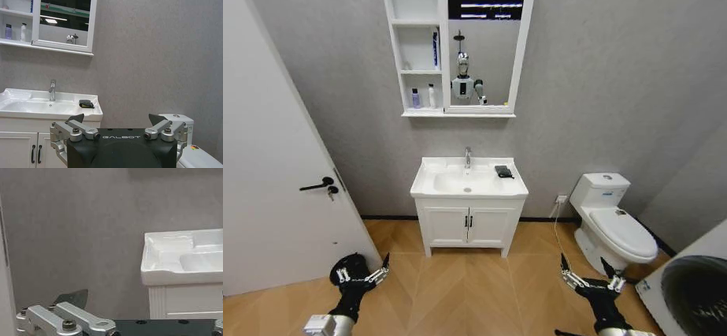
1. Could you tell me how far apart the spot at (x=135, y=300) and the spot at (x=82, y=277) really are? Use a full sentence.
The 3D distance between the spot at (x=135, y=300) and the spot at (x=82, y=277) comes to 0.9 ft.
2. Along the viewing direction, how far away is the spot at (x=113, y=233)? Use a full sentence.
The spot at (x=113, y=233) appears at a camera distance of 4.3 ft.
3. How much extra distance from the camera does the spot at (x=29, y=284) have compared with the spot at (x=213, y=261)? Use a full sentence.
The spot at (x=29, y=284) sits deeper in the scene than the spot at (x=213, y=261), by 1.0 ft.
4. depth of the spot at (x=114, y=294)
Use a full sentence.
The distance from the camera to the spot at (x=114, y=294) is 4.6 ft.
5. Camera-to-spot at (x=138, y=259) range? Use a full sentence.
Relative to the camera, the spot at (x=138, y=259) sits at a depth of 4.3 ft.
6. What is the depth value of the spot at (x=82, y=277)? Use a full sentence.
The photo places the spot at (x=82, y=277) at a depth of 4.6 ft.
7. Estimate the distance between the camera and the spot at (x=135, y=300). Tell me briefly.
The spot at (x=135, y=300) is at a depth of 4.5 ft.
